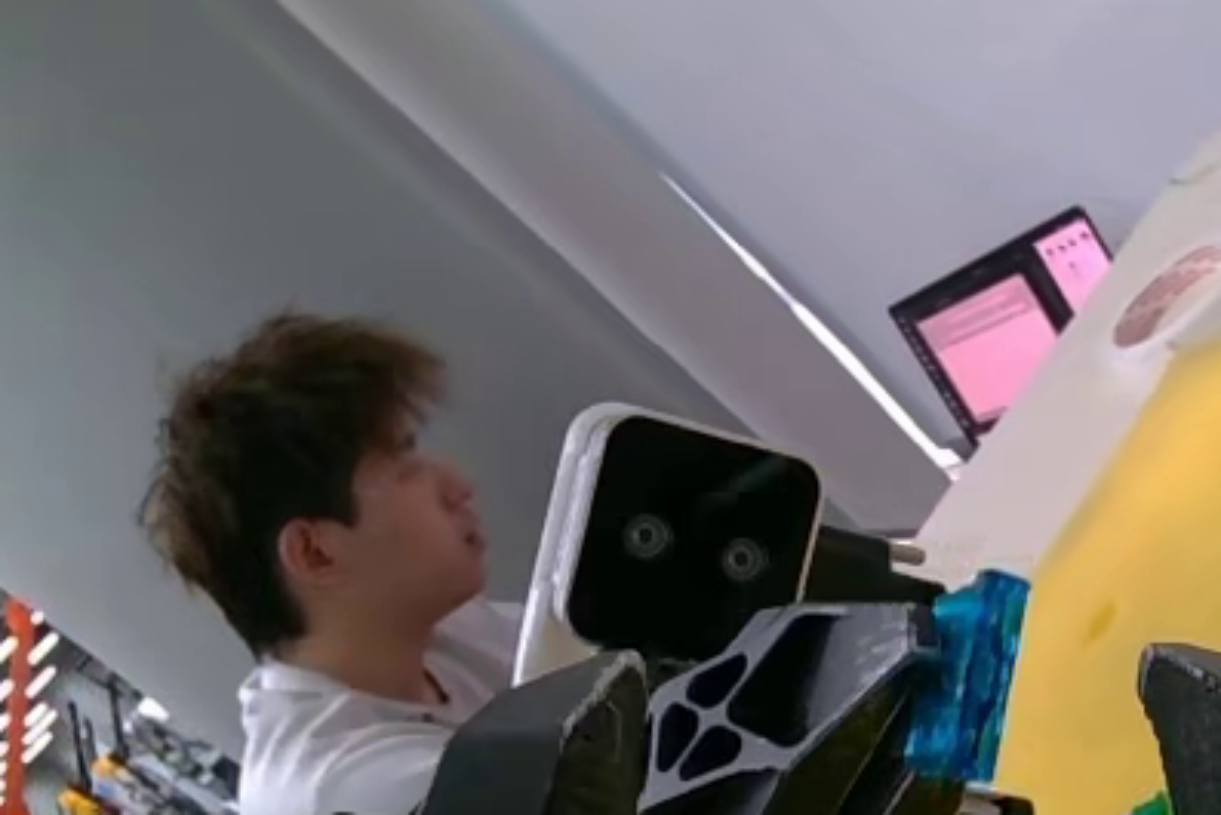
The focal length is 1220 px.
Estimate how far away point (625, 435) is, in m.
0.215
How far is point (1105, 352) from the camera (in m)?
0.726
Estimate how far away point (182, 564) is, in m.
0.896
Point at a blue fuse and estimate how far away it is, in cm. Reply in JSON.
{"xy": [973, 681], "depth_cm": 11.6}
